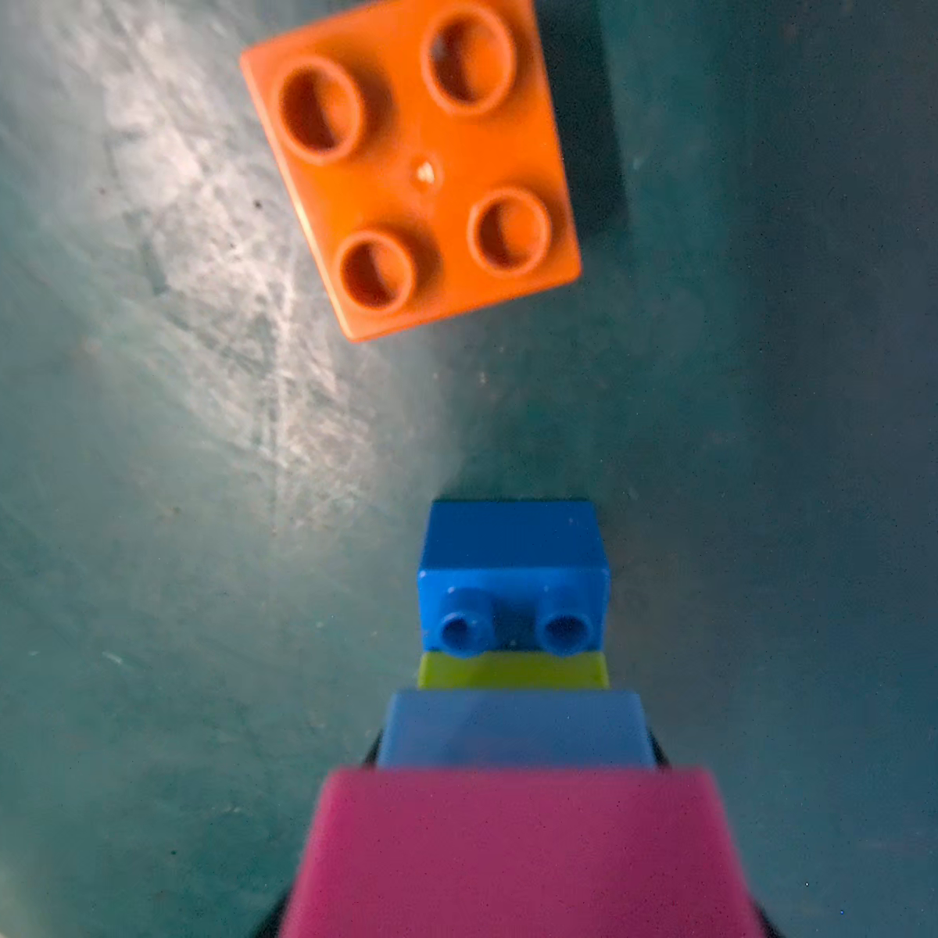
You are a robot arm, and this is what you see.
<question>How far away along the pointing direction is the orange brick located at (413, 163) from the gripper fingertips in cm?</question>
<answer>about 1.0 centimetres</answer>
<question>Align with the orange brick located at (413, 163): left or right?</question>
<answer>left</answer>
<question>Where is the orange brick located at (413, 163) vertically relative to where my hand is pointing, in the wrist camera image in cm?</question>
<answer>up: 8.9 centimetres</answer>
